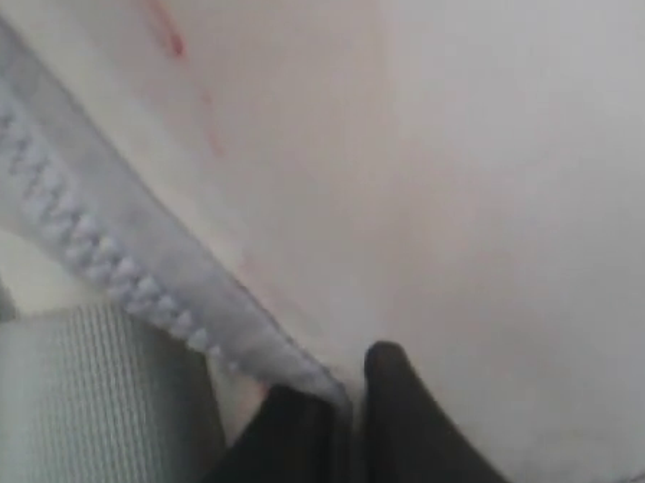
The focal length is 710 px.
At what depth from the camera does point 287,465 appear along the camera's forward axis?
0.08m

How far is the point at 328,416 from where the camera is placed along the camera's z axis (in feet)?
0.32

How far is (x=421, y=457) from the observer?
82mm

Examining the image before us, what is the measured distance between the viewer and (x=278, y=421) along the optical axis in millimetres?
92
